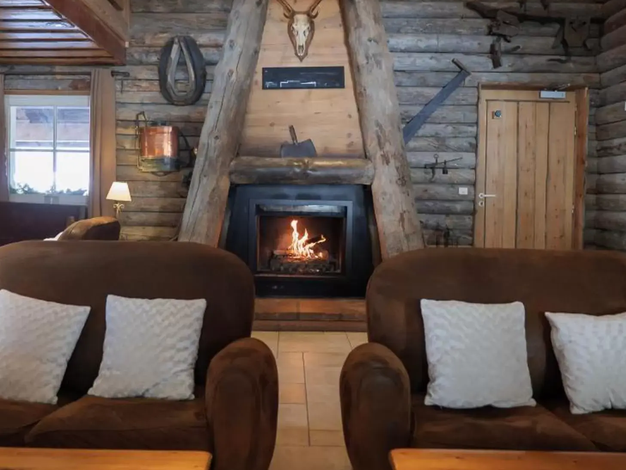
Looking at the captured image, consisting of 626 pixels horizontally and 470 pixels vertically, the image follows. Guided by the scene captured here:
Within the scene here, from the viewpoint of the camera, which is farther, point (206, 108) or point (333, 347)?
point (206, 108)

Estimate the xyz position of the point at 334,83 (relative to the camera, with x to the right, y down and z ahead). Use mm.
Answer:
(189, -1391, 5254)

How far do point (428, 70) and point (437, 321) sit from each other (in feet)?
13.7

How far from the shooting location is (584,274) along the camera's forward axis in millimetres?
2298

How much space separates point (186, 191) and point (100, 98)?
1.33 meters

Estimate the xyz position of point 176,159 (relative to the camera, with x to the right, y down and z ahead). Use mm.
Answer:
(-1327, -730, 5474)

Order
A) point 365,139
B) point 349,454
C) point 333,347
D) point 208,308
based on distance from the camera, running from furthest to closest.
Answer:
point 365,139 → point 333,347 → point 208,308 → point 349,454

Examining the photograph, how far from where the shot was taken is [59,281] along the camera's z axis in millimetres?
2186

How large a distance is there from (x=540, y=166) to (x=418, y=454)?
16.7 ft

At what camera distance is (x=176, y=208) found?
5.75 metres

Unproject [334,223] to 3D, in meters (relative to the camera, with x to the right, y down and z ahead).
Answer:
(0.18, -0.11, 5.25)

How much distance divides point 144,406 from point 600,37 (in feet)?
18.9

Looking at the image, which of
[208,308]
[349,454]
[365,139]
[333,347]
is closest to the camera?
[349,454]

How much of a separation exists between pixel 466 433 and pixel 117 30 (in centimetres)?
483

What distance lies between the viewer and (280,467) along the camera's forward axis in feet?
7.62

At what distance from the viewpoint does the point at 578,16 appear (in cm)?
575

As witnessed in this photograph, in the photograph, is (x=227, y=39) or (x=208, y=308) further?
(x=227, y=39)

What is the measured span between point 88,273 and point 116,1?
3911mm

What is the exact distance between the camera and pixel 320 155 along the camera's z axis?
5.19m

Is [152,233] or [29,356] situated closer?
[29,356]

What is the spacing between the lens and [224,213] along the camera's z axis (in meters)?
4.90

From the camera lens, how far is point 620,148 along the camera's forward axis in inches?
215

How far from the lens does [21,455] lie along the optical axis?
133 cm
